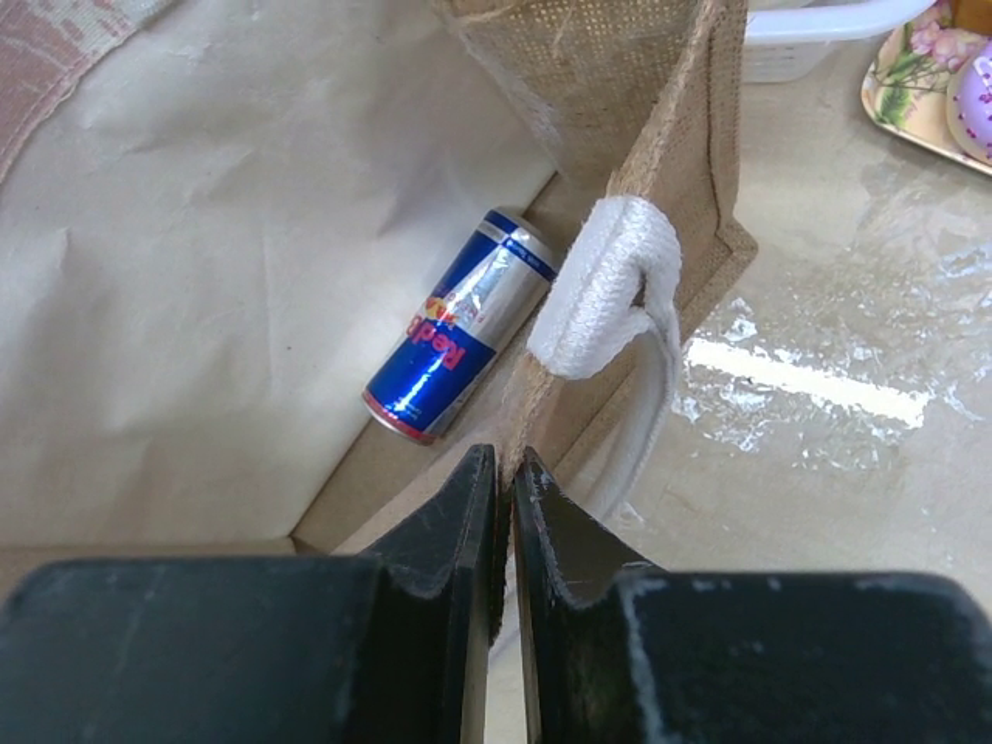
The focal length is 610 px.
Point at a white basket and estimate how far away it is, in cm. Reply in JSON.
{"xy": [794, 55], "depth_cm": 30.0}
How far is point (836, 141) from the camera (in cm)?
33.0
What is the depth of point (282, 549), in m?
0.398
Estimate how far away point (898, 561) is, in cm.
30.6
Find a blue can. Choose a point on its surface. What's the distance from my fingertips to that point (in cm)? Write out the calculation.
Where the fingertips would meet: at (502, 455), depth: about 14.9 cm
Blue can: at (504, 270), depth: about 32.7 cm
Ahead = object depth - fingertip depth = 32.7 - 14.9 = 17.8 cm
Right of the fingertips: about -0.1 cm
Down from the fingertips: about -7.7 cm
Straight-line distance = sqrt(ahead^2 + right^2 + down^2) = sqrt(17.8^2 + (-0.1)^2 + (-7.7)^2) = 19.4 cm
